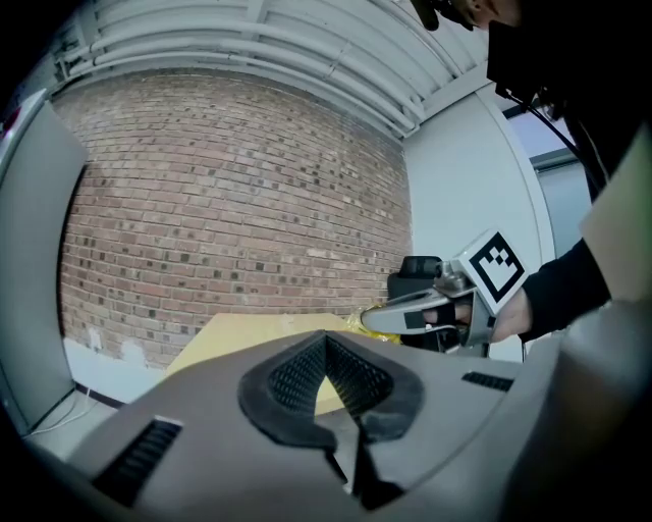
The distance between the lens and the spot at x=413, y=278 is 44 in.
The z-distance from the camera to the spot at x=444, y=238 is 46 in.
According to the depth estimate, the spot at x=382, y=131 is 55 in from the camera.
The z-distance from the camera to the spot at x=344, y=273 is 40 in.
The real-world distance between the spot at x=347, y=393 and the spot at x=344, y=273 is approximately 37 in.
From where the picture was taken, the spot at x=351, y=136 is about 45 in away.
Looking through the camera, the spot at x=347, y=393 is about 3 in away.
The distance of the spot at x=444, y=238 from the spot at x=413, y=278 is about 20 in.
